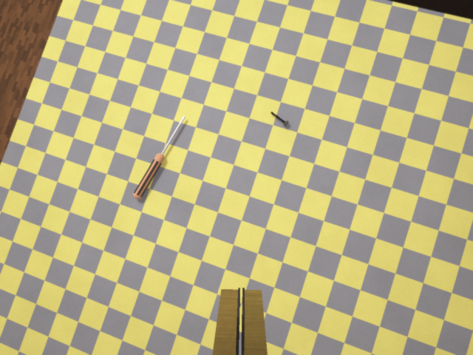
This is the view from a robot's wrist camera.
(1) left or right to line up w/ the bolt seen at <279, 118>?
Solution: Right
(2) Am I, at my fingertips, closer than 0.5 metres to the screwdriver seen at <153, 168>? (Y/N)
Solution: Y
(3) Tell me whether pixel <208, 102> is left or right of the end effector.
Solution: Left
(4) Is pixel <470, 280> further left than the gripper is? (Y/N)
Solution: N
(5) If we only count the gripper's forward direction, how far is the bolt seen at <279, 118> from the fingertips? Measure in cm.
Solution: 27.6 centimetres
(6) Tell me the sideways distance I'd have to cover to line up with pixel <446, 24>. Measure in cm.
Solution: 24.5 centimetres right
